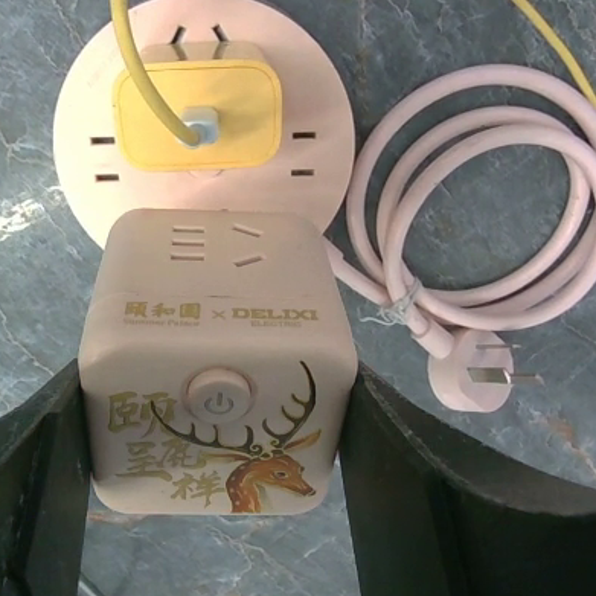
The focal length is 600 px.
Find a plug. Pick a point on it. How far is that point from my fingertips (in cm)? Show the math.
Where the fingertips would meet: pixel (219, 374), depth ≈ 14.9 cm
Plug: pixel (471, 380), depth ≈ 24.3 cm
Ahead = object depth − fingertip depth = 24.3 − 14.9 = 9.4 cm
Right of the fingertips ≈ 10.2 cm
Down from the fingertips ≈ 1.6 cm
Distance = √(ahead² + right² + down²) = √(9.4² + 10.2² + 1.6²) = 14.0 cm
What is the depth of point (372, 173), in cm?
23.0
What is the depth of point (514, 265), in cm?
25.0
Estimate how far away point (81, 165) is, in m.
0.199
